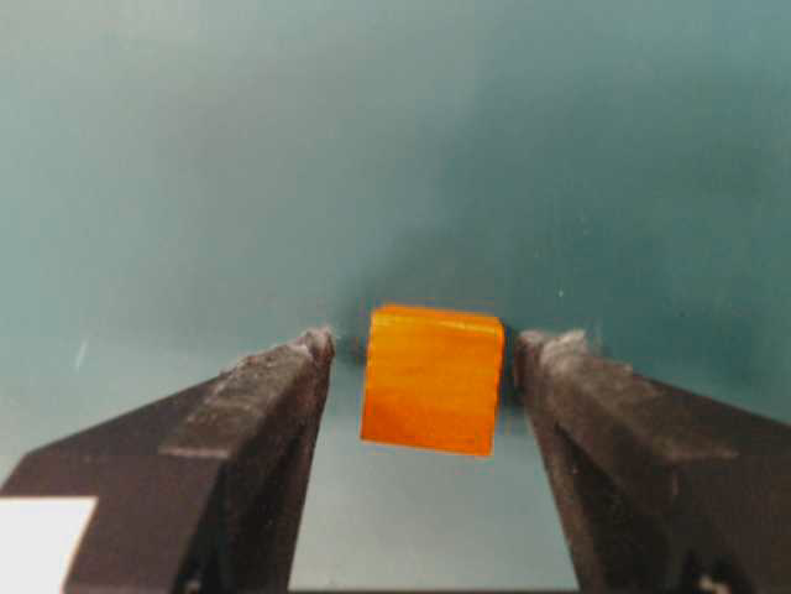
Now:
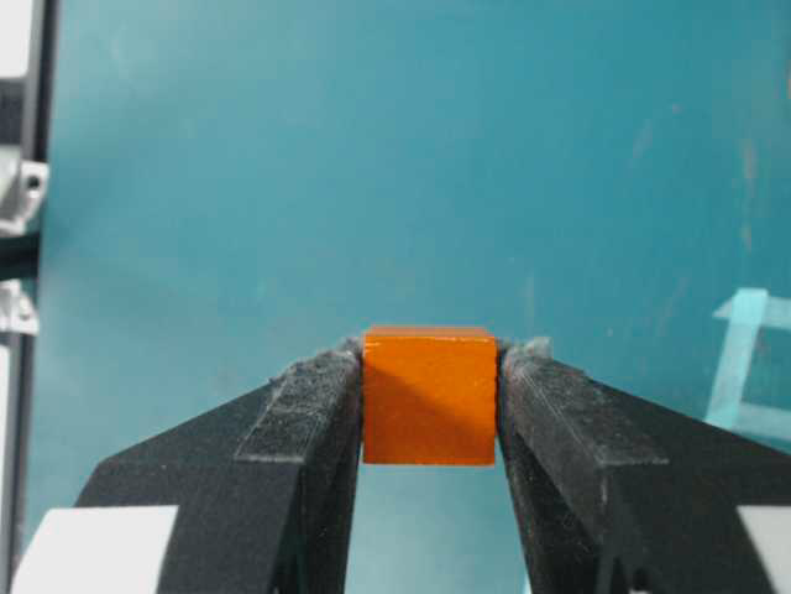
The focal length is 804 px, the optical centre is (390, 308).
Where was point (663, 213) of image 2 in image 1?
out of view
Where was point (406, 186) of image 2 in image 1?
[362, 235]
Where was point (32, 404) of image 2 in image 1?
out of view
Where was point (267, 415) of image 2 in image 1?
on the gripper
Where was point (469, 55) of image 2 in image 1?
out of view
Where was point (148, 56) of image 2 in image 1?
out of view
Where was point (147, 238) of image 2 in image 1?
out of view
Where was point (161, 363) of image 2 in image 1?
out of view
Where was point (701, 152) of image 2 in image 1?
out of view
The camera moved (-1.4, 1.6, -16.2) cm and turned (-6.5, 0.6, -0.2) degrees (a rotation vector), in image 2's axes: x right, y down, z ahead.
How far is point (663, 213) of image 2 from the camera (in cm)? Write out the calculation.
Match in image 1: out of view, so can't triangulate
Depth by eye ≈ 32.1 cm
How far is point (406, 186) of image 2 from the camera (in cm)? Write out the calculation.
Match in image 1: (362, 235)
Lens distortion: small
With the camera's turn undone = (362, 235) rotated by (6.5, -0.6, 0.2) degrees = (353, 142)
Disparity in x = 353 - 406 = -53 px
Pixels from centre = 353 - 390 = -37 px
Depth = (focal length × move right - pixels from centre × move ahead) / disparity = (804 × (-1.4) - (-37) × (-16.2)) / (-53) = (-1125.6 - 599.4) / (-53) = -1725 / (-53) = 32.5 cm
